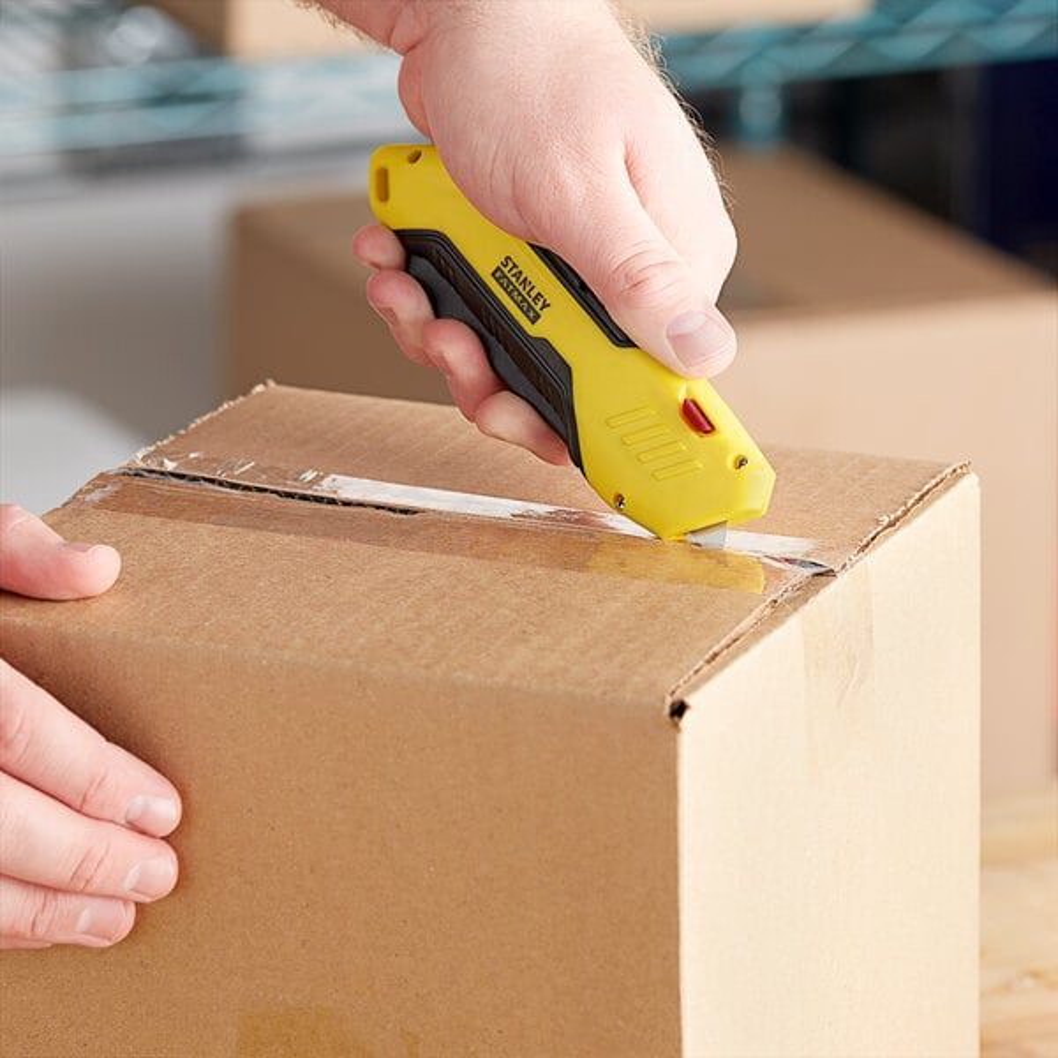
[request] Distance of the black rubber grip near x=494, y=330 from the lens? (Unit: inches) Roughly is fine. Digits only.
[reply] 40
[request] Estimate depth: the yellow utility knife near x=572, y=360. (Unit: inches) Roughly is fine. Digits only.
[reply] 39
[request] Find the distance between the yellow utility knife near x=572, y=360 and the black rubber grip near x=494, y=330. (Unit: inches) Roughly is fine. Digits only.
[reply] 2
